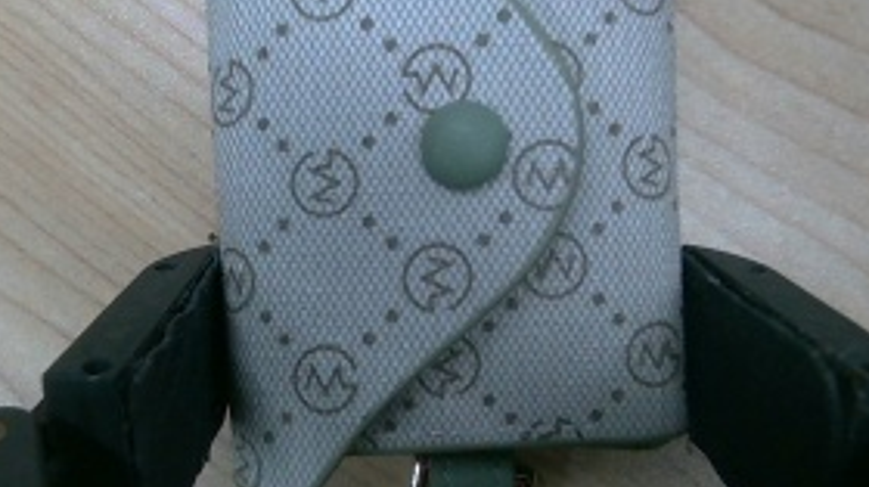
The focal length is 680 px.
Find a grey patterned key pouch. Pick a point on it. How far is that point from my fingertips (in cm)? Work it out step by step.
Where the fingertips would meet: at (446, 283), depth ≈ 11.2 cm
Grey patterned key pouch: at (442, 4), depth ≈ 7.1 cm
Forward = object depth − fingertip depth = 7.1 − 11.2 = -4.1 cm
Right of the fingertips ≈ -0.4 cm
Down from the fingertips ≈ -3.2 cm
Straight-line distance = √(forward² + right² + down²) = √((-4.1)² + (-0.4)² + (-3.2)²) = 5.2 cm
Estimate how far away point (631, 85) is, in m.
0.076
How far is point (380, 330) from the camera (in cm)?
7.3
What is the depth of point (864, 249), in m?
0.105
